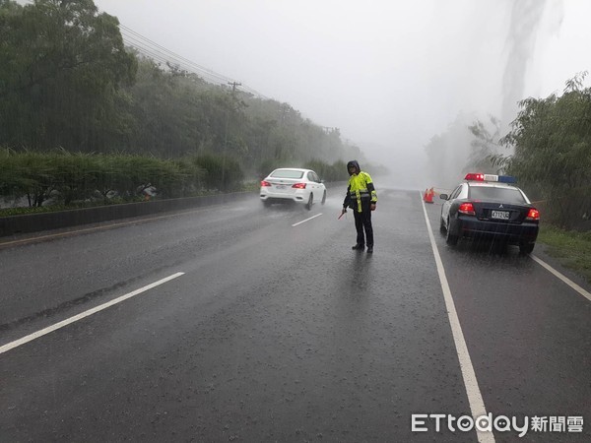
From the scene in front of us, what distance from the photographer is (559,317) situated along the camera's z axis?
5109mm

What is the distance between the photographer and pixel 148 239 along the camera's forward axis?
9.09 m

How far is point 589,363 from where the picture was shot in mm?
3848

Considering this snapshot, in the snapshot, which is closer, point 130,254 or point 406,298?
point 406,298

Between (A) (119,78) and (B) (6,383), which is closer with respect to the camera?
(B) (6,383)

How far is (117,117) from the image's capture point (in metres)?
28.3

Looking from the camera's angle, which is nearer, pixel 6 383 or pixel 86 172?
pixel 6 383

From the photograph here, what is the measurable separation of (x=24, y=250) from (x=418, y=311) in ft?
22.6

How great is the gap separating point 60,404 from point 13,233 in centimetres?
787

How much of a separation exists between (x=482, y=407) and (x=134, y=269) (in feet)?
17.0

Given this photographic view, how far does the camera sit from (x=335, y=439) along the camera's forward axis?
266 cm

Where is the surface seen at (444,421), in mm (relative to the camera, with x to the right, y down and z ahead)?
(1025, 1376, 2918)

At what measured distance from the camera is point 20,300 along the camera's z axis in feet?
16.1

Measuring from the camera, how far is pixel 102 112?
1036 inches

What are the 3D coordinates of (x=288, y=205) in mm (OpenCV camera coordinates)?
(-308, -677, 17703)

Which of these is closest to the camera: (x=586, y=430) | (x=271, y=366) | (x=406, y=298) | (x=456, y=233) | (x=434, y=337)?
(x=586, y=430)

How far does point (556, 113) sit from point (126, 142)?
1118 inches

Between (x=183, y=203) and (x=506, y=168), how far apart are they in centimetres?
1306

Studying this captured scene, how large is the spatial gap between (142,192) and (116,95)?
17.6m

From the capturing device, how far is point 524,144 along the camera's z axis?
612 inches

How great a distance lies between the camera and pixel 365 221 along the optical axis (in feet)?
27.9

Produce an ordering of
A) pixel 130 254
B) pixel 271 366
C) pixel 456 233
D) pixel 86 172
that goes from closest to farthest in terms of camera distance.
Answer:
pixel 271 366 < pixel 130 254 < pixel 456 233 < pixel 86 172

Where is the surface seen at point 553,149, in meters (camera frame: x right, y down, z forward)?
(8.00, -2.25, 13.20)
